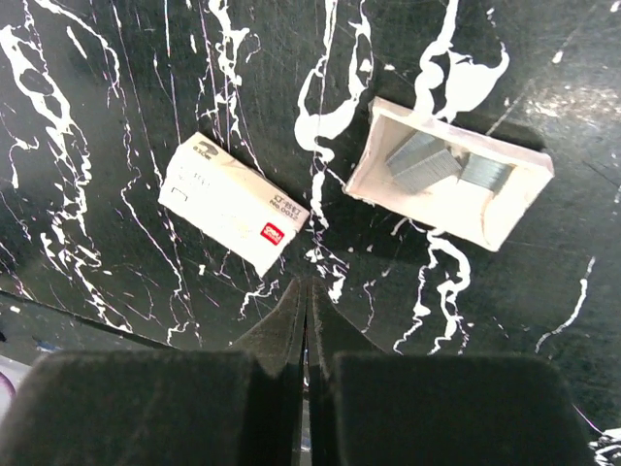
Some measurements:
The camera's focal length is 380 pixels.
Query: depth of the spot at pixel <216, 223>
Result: 15.2 centimeters
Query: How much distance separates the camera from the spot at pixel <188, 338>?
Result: 25.7 centimeters
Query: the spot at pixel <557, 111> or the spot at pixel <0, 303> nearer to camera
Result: The spot at pixel <557, 111>
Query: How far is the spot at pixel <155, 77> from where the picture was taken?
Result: 14.2 centimeters
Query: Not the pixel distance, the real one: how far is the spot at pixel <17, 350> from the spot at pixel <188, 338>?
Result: 27.1 centimeters
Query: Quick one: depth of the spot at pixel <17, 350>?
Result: 39.7 centimeters
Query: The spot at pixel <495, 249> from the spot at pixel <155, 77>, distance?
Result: 13.5 centimeters
